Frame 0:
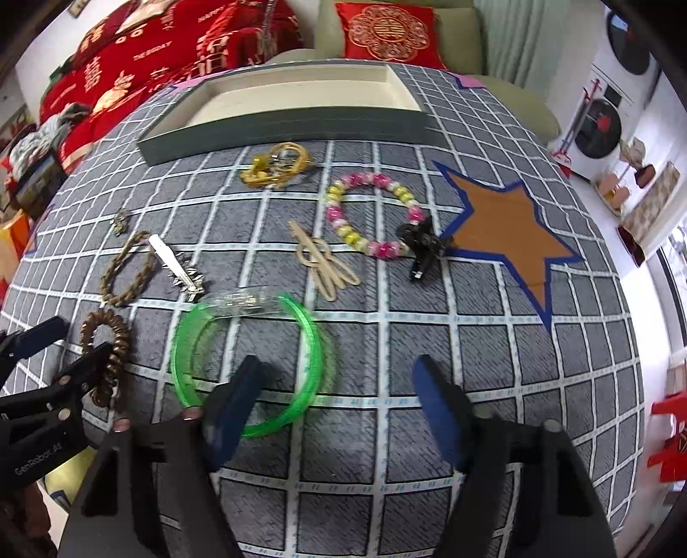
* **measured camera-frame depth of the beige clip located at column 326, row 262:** 15 cm
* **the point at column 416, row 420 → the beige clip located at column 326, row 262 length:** 10 cm
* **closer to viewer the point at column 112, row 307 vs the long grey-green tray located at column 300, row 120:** The point at column 112, row 307
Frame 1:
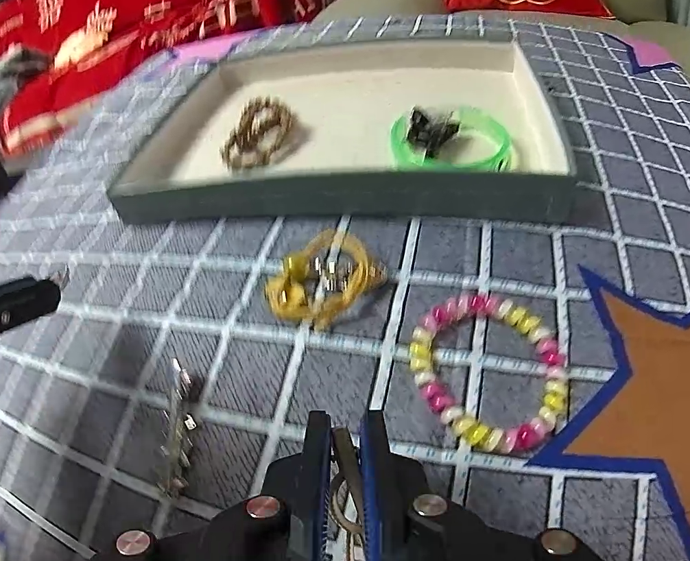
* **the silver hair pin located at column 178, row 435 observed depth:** 17 cm
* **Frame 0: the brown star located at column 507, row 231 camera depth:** 16 cm
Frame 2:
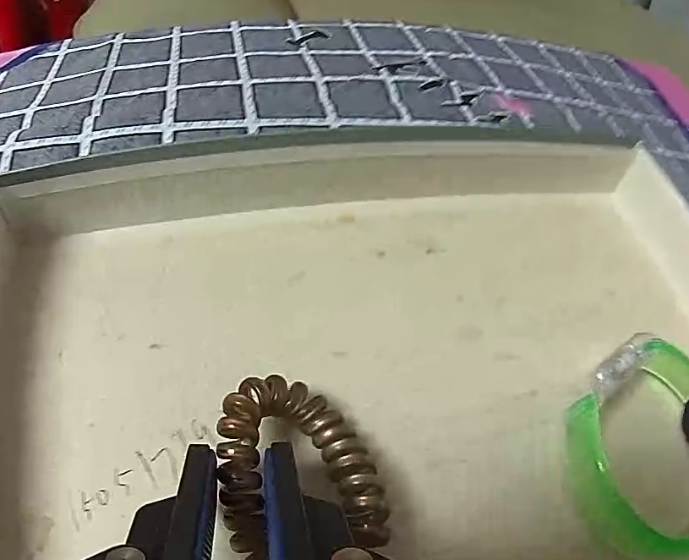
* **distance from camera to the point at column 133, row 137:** 22 cm
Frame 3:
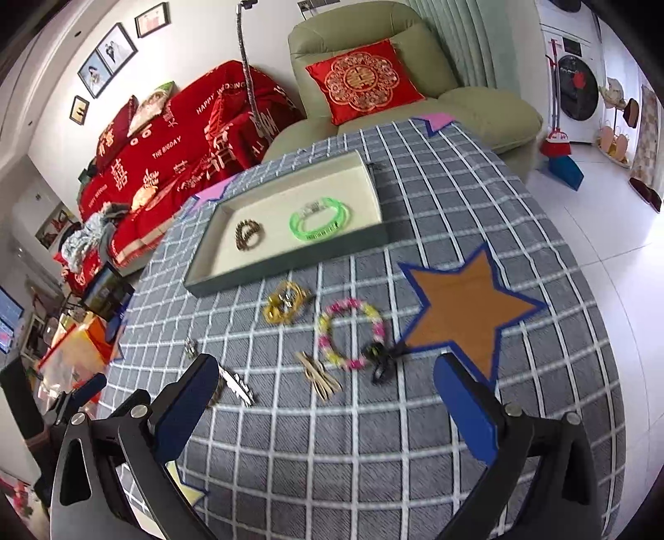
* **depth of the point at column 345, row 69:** 80 cm
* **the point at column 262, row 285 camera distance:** 32 cm
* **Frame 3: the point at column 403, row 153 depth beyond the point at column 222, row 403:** 16 cm
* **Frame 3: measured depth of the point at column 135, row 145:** 135 cm
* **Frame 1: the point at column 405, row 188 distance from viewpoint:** 21 cm
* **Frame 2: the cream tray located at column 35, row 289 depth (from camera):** 16 cm
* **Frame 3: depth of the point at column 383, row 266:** 27 cm
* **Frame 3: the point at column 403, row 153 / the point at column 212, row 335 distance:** 42 cm
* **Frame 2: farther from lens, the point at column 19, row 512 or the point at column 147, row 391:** The point at column 147, row 391
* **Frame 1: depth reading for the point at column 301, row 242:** 23 cm
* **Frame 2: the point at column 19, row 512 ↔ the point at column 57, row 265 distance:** 9 cm
